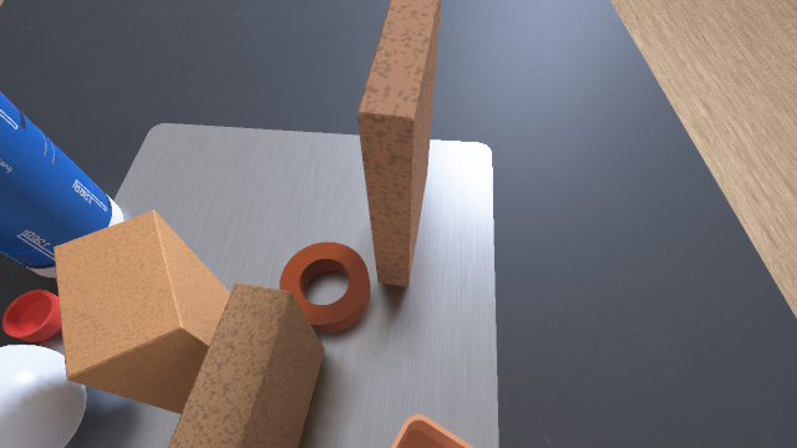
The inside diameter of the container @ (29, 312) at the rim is 2.6 cm.
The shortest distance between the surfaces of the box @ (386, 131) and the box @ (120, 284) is 9.2 cm.
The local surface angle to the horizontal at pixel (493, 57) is 0°.
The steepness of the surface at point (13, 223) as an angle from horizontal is 90°.
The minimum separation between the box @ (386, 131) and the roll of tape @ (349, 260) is 0.5 cm.
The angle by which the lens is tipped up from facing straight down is 31°.
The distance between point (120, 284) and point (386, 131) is 12.8 cm.
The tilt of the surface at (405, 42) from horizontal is 0°.
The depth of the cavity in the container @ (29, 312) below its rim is 0.9 cm.
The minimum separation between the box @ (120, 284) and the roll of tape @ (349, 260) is 3.1 cm.
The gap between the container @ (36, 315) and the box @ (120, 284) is 6.6 cm.
